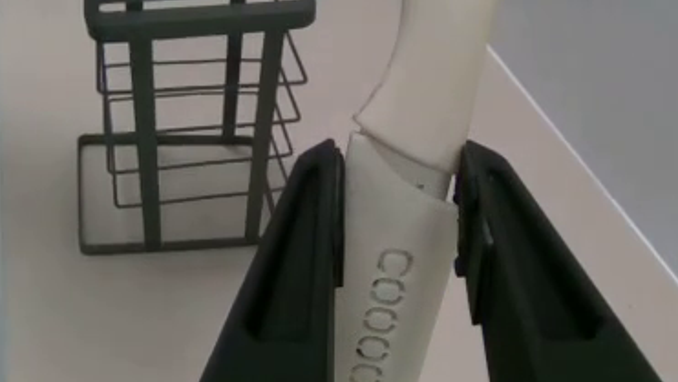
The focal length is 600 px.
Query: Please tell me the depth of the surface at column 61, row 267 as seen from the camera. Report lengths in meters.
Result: Roughly 0.416 meters.
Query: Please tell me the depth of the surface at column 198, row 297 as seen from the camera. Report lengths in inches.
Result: 16.6 inches from the camera.
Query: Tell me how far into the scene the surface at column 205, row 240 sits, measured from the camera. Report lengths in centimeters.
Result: 44.7 centimeters or so.
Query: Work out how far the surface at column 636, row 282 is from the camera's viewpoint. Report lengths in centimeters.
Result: That's 51.8 centimeters.
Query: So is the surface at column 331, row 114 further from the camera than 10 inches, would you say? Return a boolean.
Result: true
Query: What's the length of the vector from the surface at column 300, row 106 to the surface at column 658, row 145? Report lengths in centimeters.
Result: Roughly 34.5 centimeters in a straight line.
